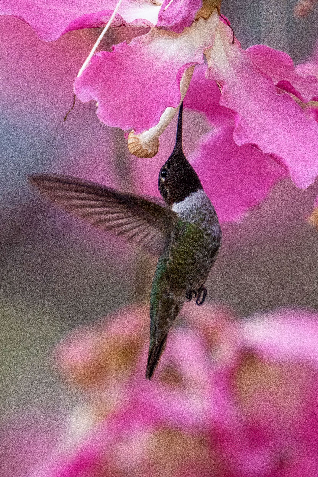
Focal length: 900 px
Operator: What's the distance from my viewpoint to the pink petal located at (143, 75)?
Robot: roughly 29.2 centimetres
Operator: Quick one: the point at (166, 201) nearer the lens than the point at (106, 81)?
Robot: no
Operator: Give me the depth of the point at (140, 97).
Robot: roughly 28.6 centimetres
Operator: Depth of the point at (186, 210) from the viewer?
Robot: roughly 34.6 centimetres
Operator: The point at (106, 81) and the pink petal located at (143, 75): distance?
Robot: roughly 1.4 centimetres
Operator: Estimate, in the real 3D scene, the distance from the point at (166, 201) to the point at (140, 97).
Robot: roughly 7.3 centimetres
